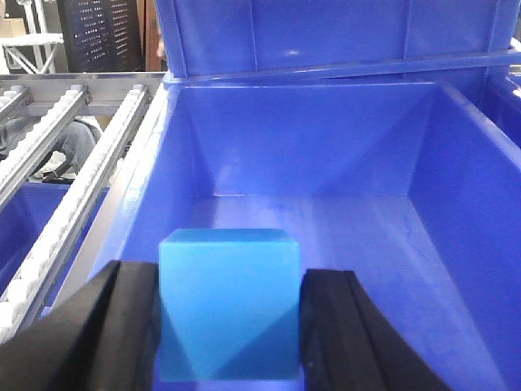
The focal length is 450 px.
Q1. Which object has the greater depth, the large blue bin at column 321, row 154 or the blue block at column 226, row 304?
A1. the large blue bin

